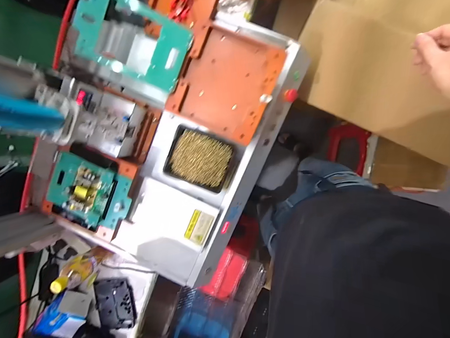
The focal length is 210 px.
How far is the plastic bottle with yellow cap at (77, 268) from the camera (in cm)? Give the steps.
Opposite edges: (50, 291), (112, 254)
Physical span: about 21.7 cm
Span in pixels = sqrt((112 - 50)^2 + (291 - 254)^2) = 72 px
Depth = focal length * physical span / span in pixels = 210 * 21.7 / 72 = 63.3 cm
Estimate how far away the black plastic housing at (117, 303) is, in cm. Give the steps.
Opposite edges: (115, 277), (115, 329)
Physical span: about 18.9 cm
Span in pixels = 329 - 277 = 52 px
Depth = focal length * physical span / span in pixels = 210 * 18.9 / 52 = 76.3 cm
